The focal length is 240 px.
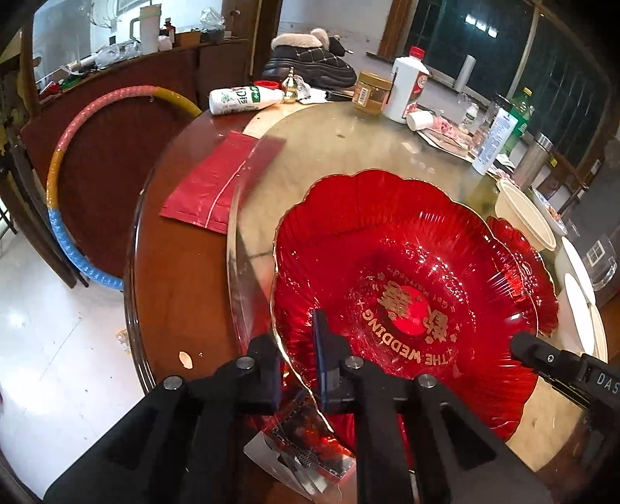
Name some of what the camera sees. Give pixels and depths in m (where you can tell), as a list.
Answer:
- milk bottle [244, 99]: 0.360 m
- hoop [74, 163]
- jar [370, 91]: 0.380 m
- red scalloped glass plate [407, 271]
- white liquor bottle [407, 89]: 0.370 m
- red plastic bag [221, 182]: 0.235 m

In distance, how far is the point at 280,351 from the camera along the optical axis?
0.268 ft

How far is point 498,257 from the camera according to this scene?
0.503 ft

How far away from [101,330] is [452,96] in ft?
7.82

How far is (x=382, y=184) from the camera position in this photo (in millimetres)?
175

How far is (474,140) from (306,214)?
0.59 m

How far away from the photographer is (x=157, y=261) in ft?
0.61

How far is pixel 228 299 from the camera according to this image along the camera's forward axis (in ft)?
0.59

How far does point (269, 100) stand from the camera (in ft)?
1.27

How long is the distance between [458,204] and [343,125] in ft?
0.97

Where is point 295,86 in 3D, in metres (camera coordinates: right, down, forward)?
(-0.006, -0.368, 0.432)

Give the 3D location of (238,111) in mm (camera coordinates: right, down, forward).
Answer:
(-113, -266, 380)

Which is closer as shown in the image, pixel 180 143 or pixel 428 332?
pixel 428 332

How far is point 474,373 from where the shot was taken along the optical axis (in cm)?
12.1

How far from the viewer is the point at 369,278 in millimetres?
165

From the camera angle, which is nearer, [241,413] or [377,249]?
[241,413]

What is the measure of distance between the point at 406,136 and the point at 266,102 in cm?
29.2
